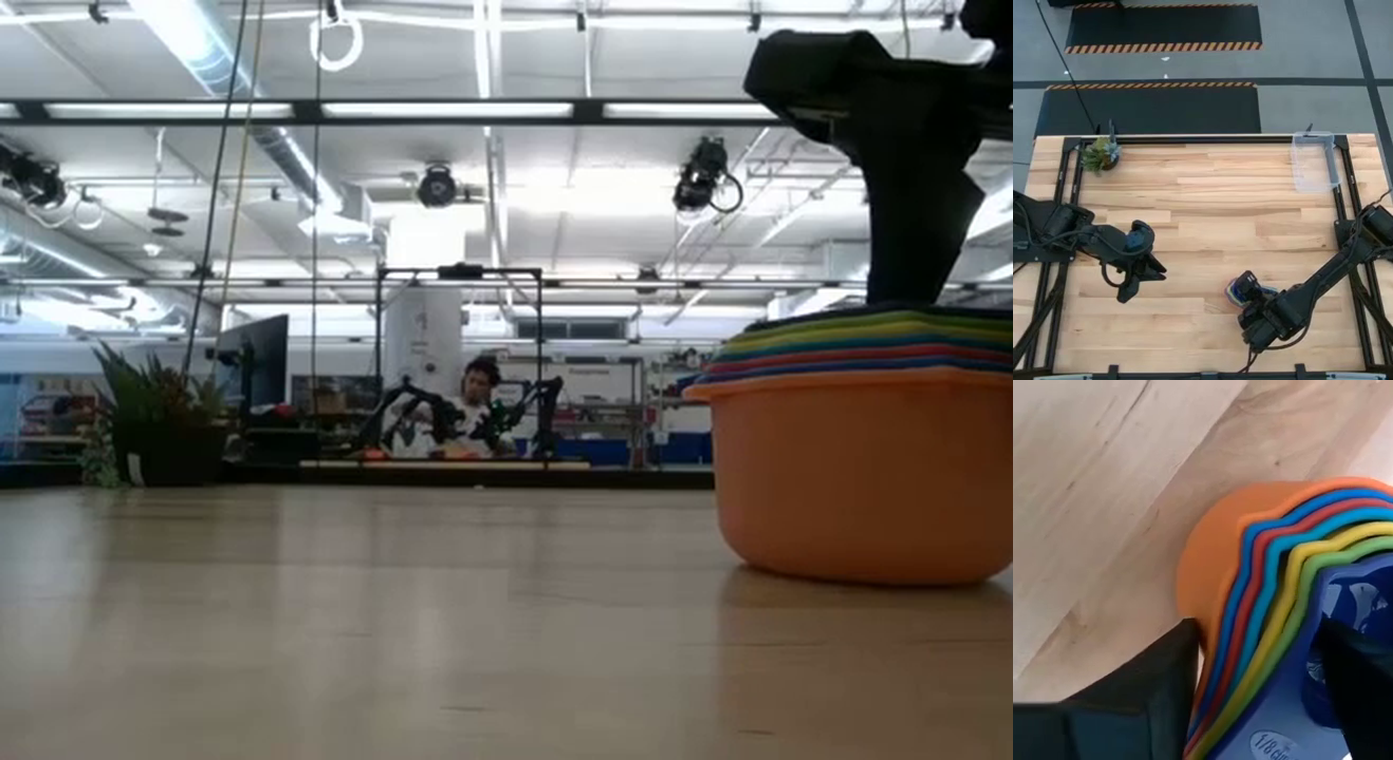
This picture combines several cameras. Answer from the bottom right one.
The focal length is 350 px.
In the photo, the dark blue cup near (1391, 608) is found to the right of the gripper.
